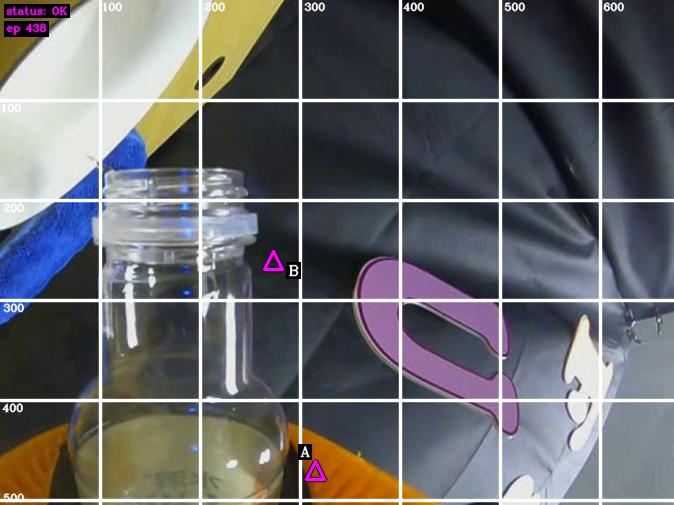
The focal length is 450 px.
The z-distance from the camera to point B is 626 mm.
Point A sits 115 mm from the camera.
